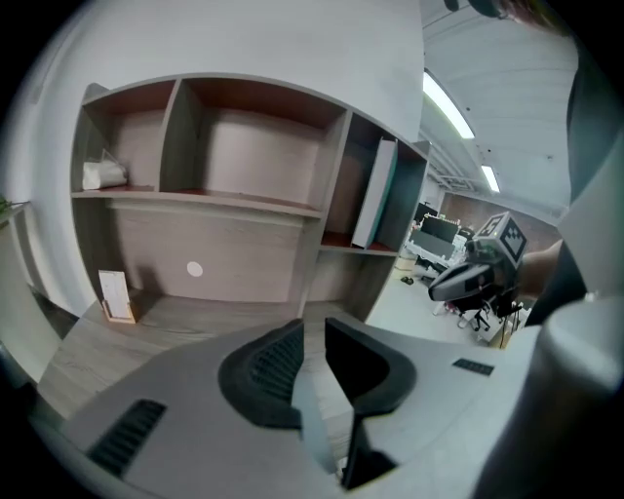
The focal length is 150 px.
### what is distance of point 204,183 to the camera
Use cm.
Its depth is about 28.9 cm.

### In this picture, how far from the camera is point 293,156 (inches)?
The depth is 13.1 in.

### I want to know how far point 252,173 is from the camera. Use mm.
Depth: 319 mm.

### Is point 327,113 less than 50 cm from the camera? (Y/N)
Y.

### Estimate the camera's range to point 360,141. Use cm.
Roughly 33.1 cm from the viewpoint.

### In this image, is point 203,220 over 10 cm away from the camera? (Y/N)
Y.

